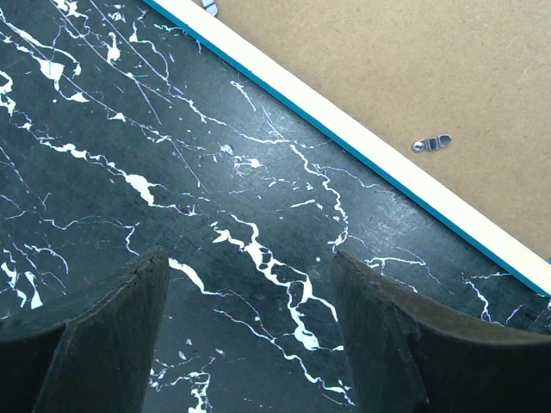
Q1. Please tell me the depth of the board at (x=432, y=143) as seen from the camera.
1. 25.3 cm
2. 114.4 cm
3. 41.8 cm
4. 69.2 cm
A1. 1. 25.3 cm

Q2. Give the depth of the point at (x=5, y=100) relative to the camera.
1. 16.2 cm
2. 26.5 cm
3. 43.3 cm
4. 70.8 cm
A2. 2. 26.5 cm

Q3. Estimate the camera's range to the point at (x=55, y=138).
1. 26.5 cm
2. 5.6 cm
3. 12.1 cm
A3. 1. 26.5 cm

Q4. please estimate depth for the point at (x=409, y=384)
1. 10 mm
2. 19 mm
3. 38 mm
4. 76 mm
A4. 4. 76 mm

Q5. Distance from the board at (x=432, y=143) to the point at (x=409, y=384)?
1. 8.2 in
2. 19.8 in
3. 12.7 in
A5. 1. 8.2 in

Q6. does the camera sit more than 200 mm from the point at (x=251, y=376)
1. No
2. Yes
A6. 2. Yes

